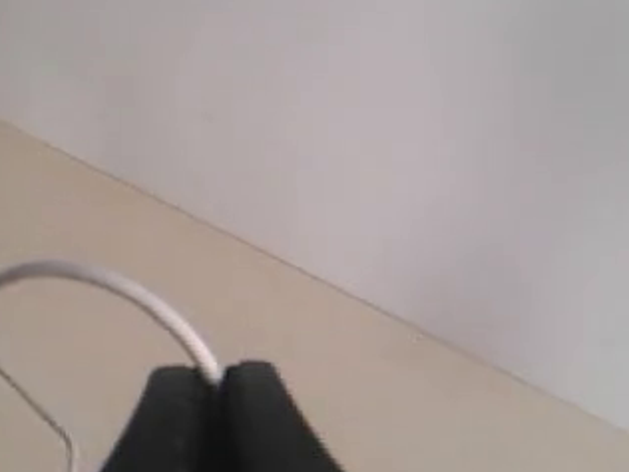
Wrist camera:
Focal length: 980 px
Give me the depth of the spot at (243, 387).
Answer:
11 cm
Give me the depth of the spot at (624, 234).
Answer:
70 cm
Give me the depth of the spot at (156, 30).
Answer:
80 cm
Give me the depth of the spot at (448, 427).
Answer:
80 cm
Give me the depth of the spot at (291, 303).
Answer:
87 cm
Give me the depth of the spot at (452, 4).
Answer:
65 cm
